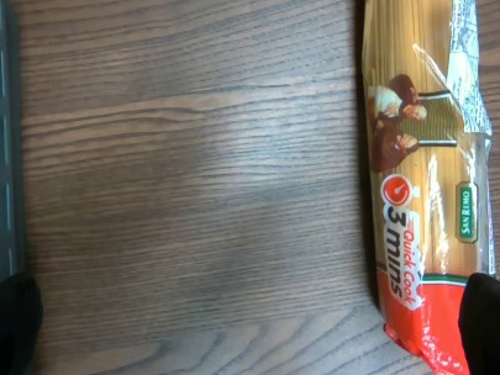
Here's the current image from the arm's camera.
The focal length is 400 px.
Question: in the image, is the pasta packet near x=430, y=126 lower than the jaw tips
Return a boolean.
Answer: False

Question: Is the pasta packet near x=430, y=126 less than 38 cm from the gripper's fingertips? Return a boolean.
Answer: True

